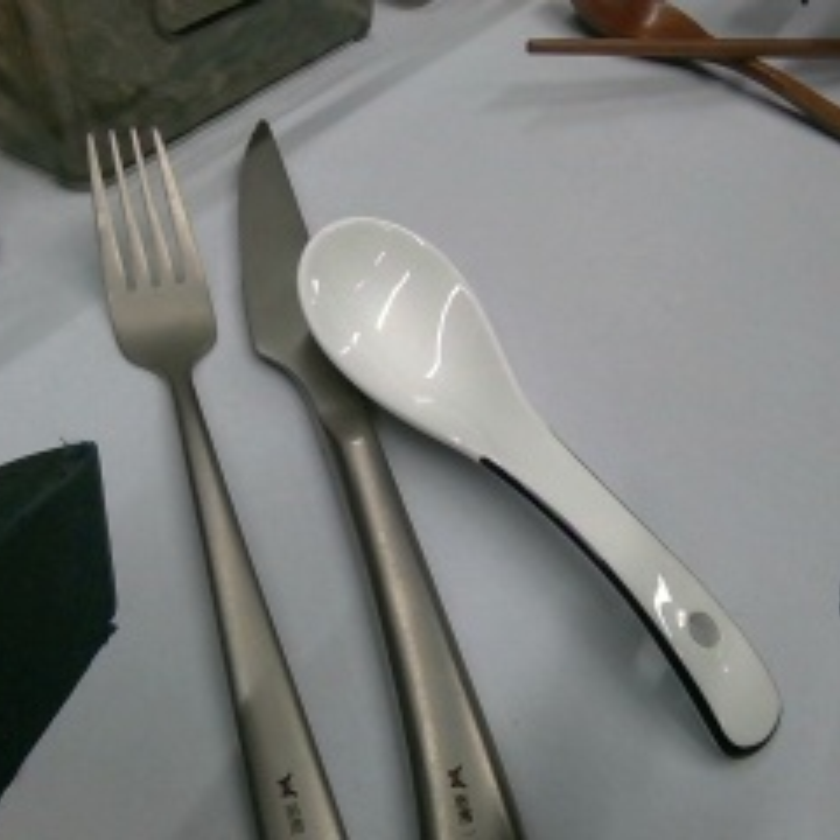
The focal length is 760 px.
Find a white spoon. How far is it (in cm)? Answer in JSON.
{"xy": [397, 320], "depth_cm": 17.0}
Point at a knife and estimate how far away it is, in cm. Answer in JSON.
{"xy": [463, 796], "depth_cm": 11.7}
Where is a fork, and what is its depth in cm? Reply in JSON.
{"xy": [159, 306], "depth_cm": 18.2}
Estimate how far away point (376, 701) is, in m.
0.131
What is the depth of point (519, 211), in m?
0.230
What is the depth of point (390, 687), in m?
0.133
